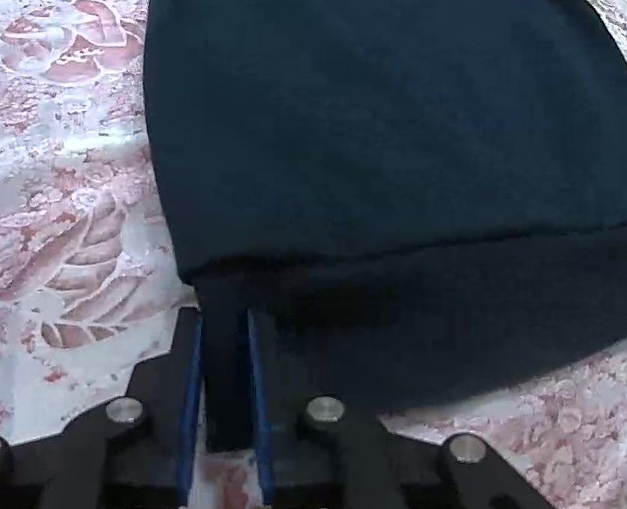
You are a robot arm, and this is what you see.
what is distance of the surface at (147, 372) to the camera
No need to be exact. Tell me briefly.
Measured from the camera, the surface at (147, 372) is 9 centimetres away.
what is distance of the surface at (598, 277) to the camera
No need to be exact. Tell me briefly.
Measured from the camera, the surface at (598, 277) is 16 centimetres away.
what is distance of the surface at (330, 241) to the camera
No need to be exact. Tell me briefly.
Measured from the camera, the surface at (330, 241) is 14 centimetres away.
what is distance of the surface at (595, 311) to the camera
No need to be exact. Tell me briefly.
Measured from the camera, the surface at (595, 311) is 16 centimetres away.
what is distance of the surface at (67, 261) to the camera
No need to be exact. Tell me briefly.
Measured from the camera, the surface at (67, 261) is 12 centimetres away.
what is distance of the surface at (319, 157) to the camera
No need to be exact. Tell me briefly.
Measured from the camera, the surface at (319, 157) is 15 centimetres away.
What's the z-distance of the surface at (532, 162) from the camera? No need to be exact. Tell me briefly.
From the viewpoint of this photo, the surface at (532, 162) is 19 centimetres away.
